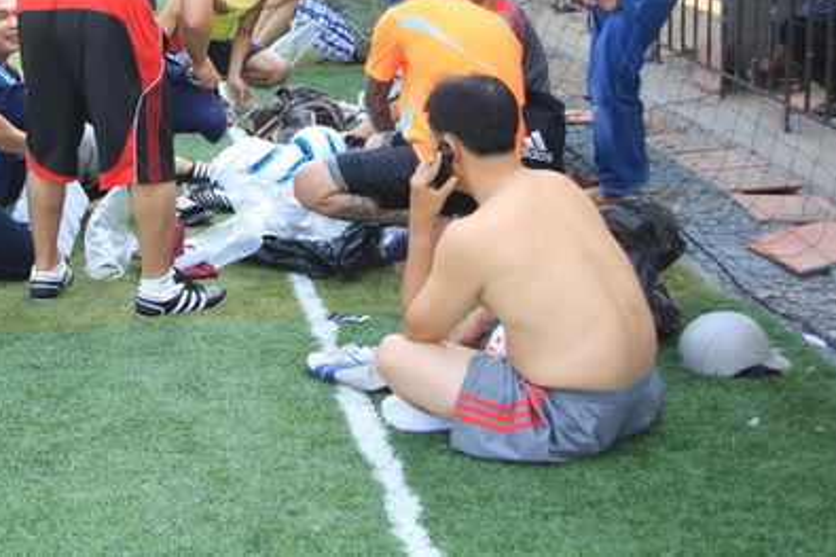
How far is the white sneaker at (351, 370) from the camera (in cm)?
430.9
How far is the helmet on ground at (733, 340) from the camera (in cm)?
427.0
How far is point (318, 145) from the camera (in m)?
6.219
